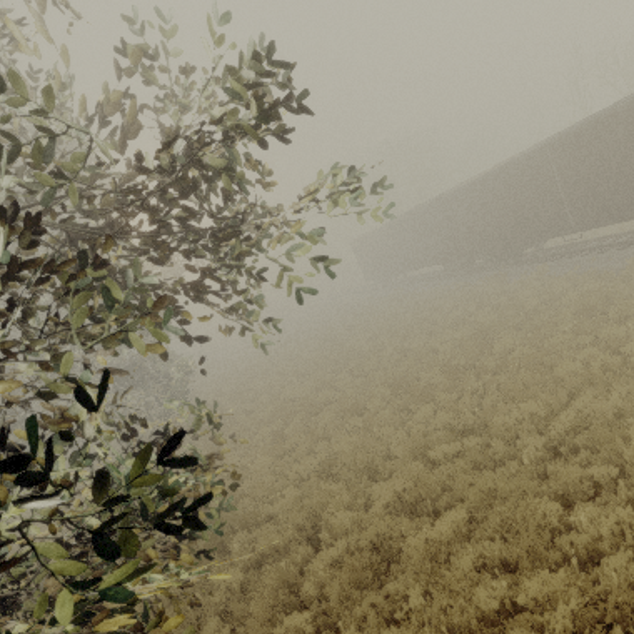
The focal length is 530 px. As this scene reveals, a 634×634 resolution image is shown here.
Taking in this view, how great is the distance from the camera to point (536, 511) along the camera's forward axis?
641 centimetres

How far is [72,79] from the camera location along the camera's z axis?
758 centimetres

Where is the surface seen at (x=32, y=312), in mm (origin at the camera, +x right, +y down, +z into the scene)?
(-1755, 0, 3734)

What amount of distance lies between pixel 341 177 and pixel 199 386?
106 feet

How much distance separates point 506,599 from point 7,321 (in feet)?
17.8

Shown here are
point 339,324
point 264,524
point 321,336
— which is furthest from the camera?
point 339,324

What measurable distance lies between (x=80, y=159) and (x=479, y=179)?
23853 mm

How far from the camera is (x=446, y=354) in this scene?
16446 mm

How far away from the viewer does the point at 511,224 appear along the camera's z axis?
968 inches

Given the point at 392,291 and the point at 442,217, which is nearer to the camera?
the point at 442,217

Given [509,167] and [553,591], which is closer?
[553,591]

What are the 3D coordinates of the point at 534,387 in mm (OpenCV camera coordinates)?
(4670, 1512, 10747)

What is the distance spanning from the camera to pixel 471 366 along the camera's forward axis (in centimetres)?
1512

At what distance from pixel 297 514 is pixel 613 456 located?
18.8ft

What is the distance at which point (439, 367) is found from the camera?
15452 mm

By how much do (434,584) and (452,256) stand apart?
27130 millimetres

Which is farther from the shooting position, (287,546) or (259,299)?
(287,546)

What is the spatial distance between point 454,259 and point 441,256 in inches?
61.5

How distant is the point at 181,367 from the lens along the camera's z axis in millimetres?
25003

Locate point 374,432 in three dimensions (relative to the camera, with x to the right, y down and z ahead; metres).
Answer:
(1.48, 2.91, 13.03)

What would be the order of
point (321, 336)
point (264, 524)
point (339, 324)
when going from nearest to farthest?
point (264, 524), point (321, 336), point (339, 324)

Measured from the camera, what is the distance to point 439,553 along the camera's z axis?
7.10 m
